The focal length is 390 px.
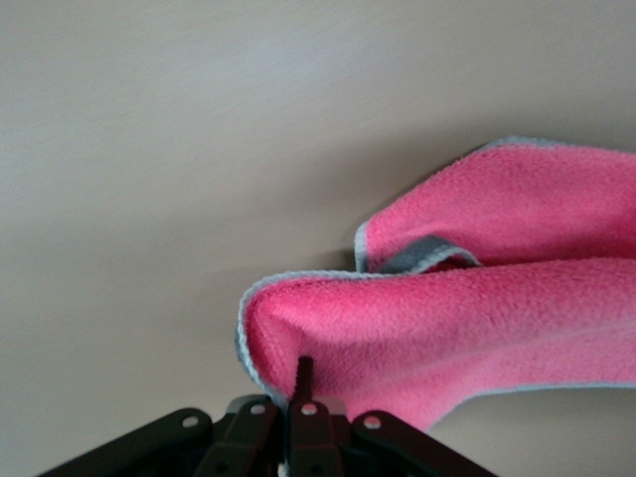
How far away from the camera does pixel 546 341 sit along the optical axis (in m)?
0.157

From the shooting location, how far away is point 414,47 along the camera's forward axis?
155 mm

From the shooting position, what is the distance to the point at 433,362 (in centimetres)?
15.9

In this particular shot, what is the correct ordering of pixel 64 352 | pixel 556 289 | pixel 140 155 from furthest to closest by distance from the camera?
pixel 64 352 > pixel 140 155 > pixel 556 289

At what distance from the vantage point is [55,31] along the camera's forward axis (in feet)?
0.580

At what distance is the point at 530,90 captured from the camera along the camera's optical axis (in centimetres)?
15.3

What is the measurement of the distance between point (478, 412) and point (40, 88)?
0.917 ft

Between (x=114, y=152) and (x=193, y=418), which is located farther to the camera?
(x=114, y=152)

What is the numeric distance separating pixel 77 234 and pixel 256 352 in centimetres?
13.4

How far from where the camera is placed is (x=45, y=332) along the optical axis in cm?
23.4

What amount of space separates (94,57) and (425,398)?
21.8 centimetres

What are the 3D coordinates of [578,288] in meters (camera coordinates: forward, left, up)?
(0.144, -0.098, -0.018)

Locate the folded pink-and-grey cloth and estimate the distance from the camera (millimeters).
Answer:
(477, 318), 147 millimeters

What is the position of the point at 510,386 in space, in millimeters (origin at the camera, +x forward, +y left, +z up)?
(180, -90, -69)

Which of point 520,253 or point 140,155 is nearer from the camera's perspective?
point 520,253

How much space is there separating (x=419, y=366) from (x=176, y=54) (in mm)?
173

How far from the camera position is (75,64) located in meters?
0.180

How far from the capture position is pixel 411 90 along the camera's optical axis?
16.0 cm
